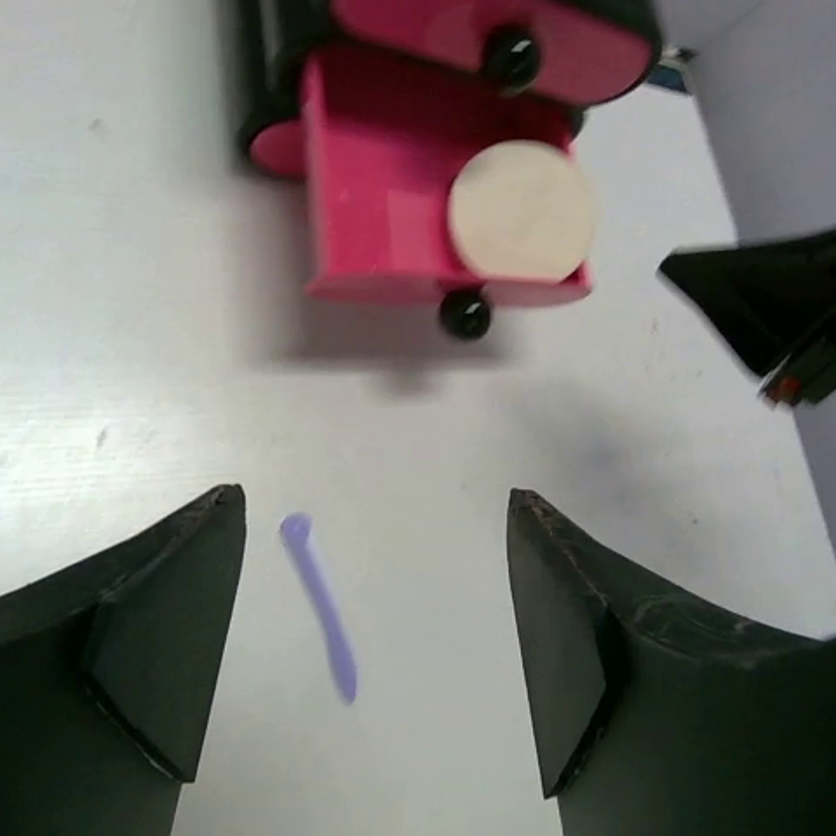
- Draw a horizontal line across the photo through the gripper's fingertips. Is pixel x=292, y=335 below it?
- no
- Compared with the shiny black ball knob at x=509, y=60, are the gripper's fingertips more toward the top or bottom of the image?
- bottom
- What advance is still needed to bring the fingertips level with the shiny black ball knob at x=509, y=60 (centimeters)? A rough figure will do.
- 26 cm
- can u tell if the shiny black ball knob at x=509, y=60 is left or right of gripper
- right
